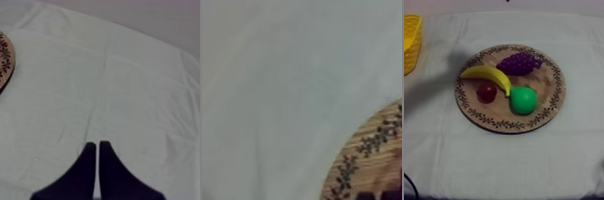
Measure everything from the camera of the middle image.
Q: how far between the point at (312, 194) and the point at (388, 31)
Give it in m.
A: 0.229
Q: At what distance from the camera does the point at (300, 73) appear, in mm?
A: 495
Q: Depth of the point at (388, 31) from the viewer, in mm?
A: 471
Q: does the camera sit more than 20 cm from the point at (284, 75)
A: yep
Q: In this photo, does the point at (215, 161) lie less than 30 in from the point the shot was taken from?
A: yep
